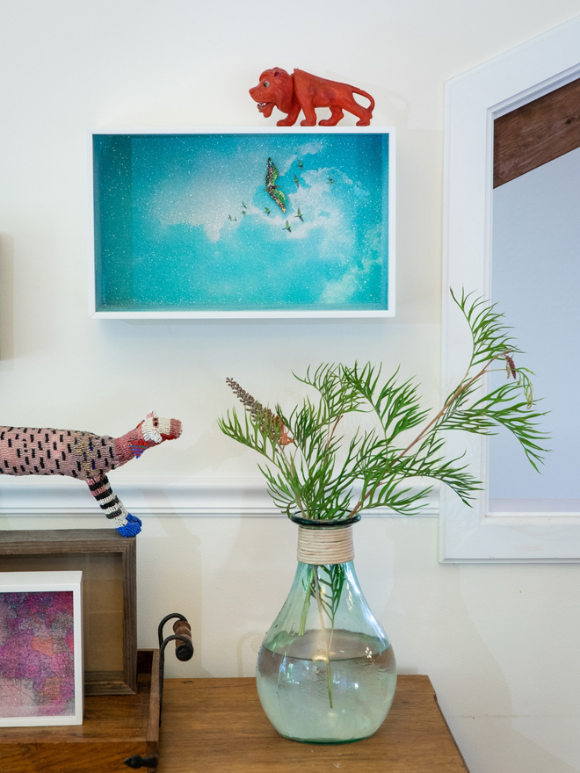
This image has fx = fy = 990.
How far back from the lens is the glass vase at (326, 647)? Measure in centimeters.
129 cm
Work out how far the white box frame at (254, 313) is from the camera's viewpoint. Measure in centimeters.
139 cm
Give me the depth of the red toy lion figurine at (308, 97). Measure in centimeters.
140 cm
